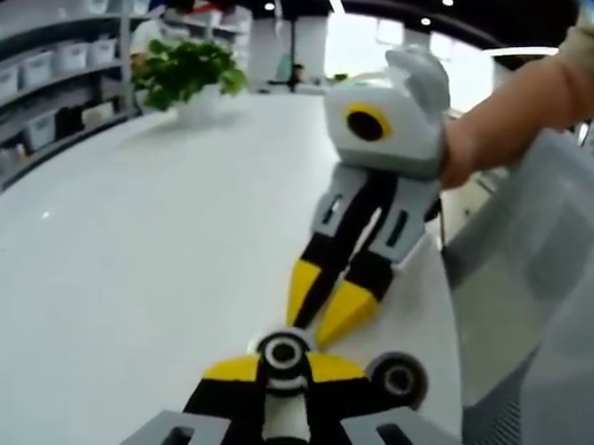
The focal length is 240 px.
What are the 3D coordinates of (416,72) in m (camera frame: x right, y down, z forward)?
(0.071, -0.088, 0.111)

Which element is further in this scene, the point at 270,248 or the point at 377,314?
the point at 270,248

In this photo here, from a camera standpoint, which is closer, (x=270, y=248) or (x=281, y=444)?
(x=281, y=444)

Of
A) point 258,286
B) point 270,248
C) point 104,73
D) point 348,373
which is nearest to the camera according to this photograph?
point 348,373

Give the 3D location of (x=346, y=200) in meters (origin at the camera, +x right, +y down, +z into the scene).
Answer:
(0.035, -0.016, 0.171)

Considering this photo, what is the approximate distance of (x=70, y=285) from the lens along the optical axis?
0.508 feet

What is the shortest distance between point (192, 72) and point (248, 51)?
3.816 meters

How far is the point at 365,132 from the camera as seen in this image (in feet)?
0.455

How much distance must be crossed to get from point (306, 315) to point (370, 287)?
4.6 cm

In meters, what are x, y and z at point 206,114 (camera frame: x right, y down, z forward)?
(-0.260, -0.329, 0.643)

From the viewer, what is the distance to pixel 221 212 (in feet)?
0.871

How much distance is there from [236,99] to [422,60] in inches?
52.99

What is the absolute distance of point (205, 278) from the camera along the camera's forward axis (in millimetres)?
186

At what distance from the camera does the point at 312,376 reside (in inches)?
3.27

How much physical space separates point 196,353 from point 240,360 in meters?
0.060

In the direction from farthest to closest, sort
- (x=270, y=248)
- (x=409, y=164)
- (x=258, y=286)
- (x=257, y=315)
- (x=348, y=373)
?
(x=270, y=248) > (x=258, y=286) > (x=257, y=315) > (x=409, y=164) > (x=348, y=373)

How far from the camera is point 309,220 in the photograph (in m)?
0.262

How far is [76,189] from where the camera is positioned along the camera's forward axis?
0.322 meters

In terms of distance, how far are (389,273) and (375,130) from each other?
84 mm

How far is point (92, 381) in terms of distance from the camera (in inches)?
3.68

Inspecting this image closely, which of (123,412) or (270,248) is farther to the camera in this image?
(270,248)

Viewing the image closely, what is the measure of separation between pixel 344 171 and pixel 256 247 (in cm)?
10.4

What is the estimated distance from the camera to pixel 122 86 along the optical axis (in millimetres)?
1810
